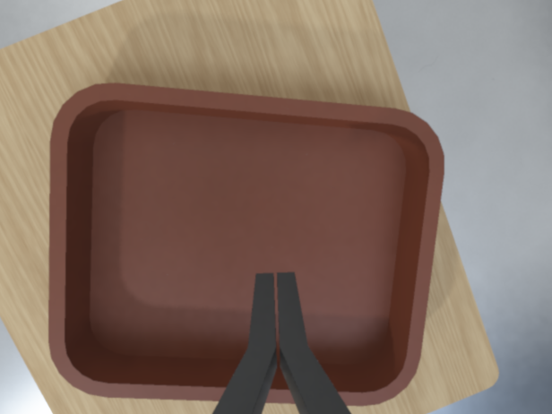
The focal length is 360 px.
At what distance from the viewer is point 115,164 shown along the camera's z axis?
0.174 meters

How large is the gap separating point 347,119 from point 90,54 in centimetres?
12.6

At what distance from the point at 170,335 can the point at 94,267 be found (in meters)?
0.052

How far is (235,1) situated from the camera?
0.173m

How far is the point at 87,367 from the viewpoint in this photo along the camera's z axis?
0.164m

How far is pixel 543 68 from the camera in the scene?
0.189 metres

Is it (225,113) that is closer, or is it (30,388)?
(225,113)

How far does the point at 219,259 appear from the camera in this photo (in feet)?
0.598

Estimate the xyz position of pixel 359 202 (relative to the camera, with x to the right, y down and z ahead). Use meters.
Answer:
(0.043, -0.002, 0.184)

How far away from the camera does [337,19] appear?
6.95 inches

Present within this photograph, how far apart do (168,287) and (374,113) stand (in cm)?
13.0

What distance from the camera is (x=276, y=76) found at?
0.582 feet

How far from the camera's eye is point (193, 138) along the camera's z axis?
0.574 feet

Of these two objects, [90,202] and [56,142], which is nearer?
[56,142]

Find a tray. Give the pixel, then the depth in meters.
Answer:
[227, 214], 0.180 meters

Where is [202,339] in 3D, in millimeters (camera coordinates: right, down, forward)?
(-39, 69, 186)

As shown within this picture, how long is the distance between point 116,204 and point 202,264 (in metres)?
0.052
